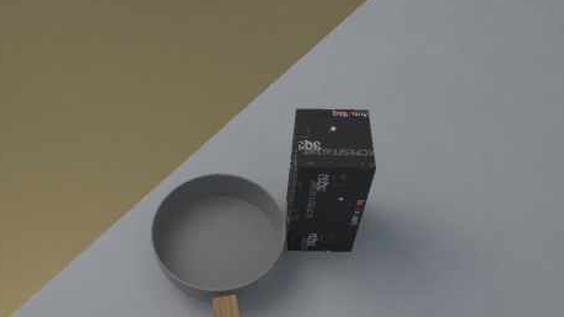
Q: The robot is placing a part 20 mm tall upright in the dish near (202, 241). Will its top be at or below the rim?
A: yes
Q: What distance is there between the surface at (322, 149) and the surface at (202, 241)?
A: roughly 169 mm
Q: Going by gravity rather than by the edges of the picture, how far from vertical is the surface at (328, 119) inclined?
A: roughly 90°
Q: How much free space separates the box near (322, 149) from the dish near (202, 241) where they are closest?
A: roughly 4 mm
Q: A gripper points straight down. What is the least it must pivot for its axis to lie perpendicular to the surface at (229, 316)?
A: roughly 0°
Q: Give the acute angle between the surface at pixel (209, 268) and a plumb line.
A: roughly 90°
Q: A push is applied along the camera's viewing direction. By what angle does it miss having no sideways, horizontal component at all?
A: roughly 37°
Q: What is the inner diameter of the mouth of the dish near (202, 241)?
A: roughly 121 mm
